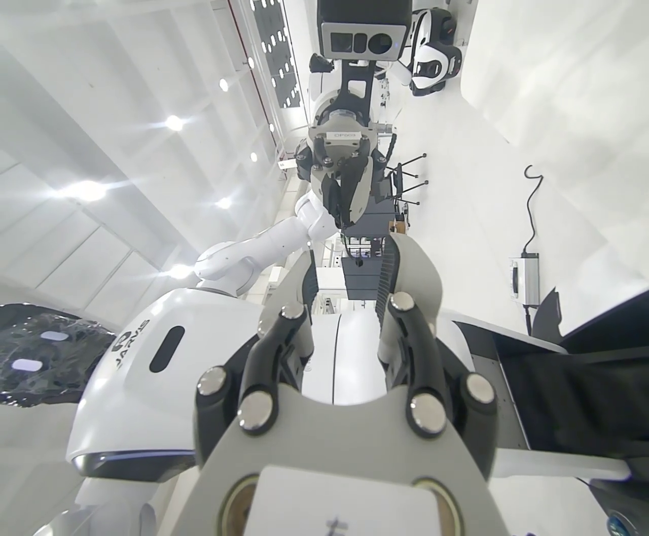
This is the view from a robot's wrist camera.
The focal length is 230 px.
If I'm looking through this camera, how far away is point <469, 232>? Report lengths in meters.
1.96

Estimate how far from the lens point <350, 379> is. Report lengths in meters.
0.33

Identify whichever of point <129, 484> and point <156, 292> lies farther from the camera.
point <156, 292>

